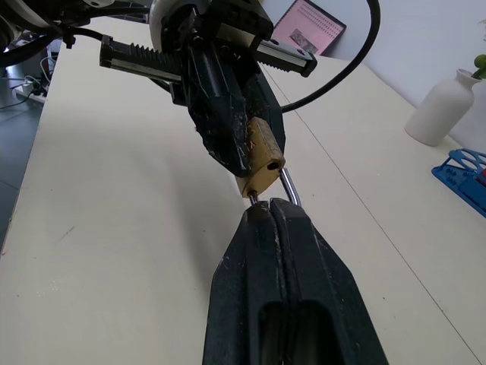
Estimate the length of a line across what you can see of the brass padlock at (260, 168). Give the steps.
Physical size ≈ 2.7 cm
Opposite edges: (255, 193), (269, 128)
Apparent size = √((269 − 255)² + (193 − 128)²) = 66 px
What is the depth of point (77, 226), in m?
0.250
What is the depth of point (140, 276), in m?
0.238
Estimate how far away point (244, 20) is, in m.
0.142
